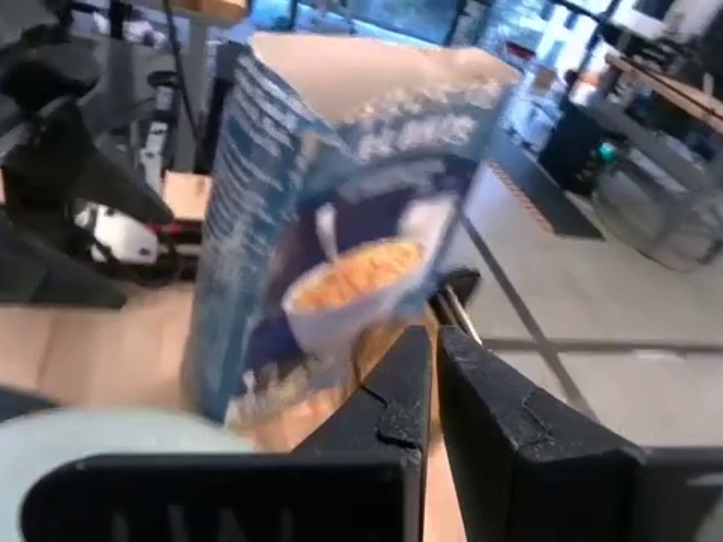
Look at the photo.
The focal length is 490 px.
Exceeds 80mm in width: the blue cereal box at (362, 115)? Yep.
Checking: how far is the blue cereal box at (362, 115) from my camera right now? Around 239mm.
